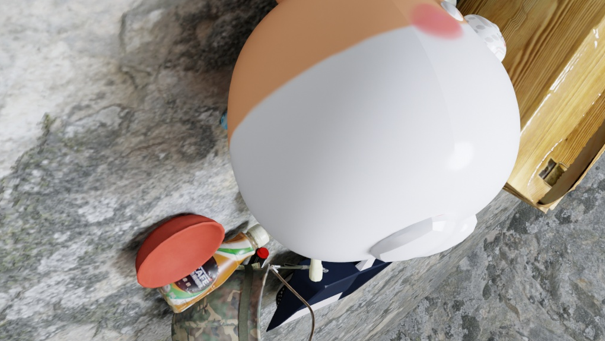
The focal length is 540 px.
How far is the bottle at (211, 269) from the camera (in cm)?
78.3
